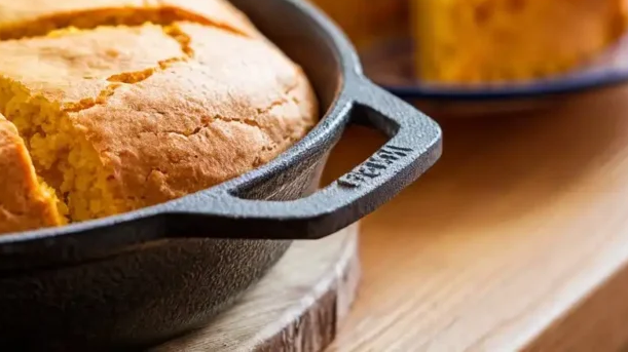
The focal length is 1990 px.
Q: From the camera, how far is the skillet handle near (335, 196)? Roughly is fine. Say it as you would aloud.
A: fifty centimetres
Q: Camera distance of the point at (132, 192)? Roughly is fine. Say it as you would aloud.
A: fifty-two centimetres
Q: For this image, is the camera closer to the point at (73, 193) or not, when compared with the point at (514, 67)?
A: yes
Q: depth from camera for the point at (579, 252)
Roughly is fine. Say it as you would aloud.
A: sixty-two centimetres
Q: How far is the skillet handle near (335, 196) away from the point at (73, 193)? Roughly is fine. Say it as you would aloud.
A: seven centimetres
Q: Distance from the point at (132, 192) to the point at (579, 252)? Roughly is fine. Say it as you would aloud.
A: eighteen centimetres
